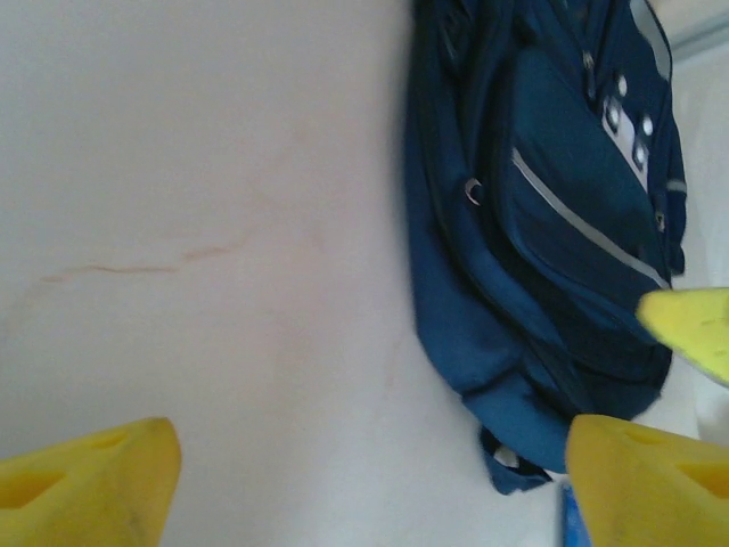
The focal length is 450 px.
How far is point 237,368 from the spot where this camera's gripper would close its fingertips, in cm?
10.4

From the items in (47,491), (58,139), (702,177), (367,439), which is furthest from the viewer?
(702,177)

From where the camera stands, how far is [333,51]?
242 millimetres

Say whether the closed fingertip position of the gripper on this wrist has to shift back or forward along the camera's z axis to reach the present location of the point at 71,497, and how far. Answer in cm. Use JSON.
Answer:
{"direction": "back", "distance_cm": 3.1}

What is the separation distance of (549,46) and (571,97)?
0.043 m

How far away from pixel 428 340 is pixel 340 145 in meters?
0.116

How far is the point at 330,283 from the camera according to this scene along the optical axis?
0.220 metres

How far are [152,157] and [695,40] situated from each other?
2.565 ft

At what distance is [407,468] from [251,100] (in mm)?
200

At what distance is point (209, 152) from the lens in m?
0.187

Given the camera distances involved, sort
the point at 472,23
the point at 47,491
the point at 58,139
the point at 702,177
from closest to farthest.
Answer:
the point at 47,491 → the point at 58,139 → the point at 472,23 → the point at 702,177

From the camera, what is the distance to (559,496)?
33.4 cm

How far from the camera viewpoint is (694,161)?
0.660 meters

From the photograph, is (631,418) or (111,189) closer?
(111,189)

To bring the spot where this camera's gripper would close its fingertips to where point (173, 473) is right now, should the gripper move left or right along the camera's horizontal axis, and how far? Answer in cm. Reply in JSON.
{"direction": "left", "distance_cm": 4.2}

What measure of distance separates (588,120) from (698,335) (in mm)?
165

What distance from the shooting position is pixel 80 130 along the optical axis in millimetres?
156

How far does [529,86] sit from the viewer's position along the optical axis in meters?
0.267

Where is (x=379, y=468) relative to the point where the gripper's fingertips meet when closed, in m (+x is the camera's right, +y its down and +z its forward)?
(0.006, 0.064, 0.131)

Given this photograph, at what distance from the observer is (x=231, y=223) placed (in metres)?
0.190

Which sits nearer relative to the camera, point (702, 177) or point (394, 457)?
point (394, 457)

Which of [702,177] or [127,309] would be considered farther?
[702,177]

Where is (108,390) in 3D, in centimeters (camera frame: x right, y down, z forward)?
(-8.7, 4.0, 15.1)

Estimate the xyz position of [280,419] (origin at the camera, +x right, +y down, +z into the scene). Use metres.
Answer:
(-0.036, 0.063, 0.192)

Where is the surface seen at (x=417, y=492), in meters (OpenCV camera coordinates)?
(0.028, 0.118, 0.239)

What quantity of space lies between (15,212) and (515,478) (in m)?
0.278

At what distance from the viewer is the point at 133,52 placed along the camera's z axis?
172mm
